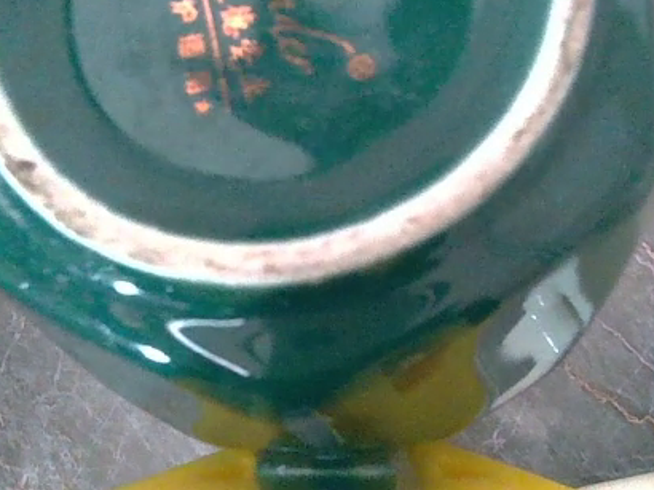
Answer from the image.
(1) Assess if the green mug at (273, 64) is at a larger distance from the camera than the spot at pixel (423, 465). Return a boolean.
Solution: False
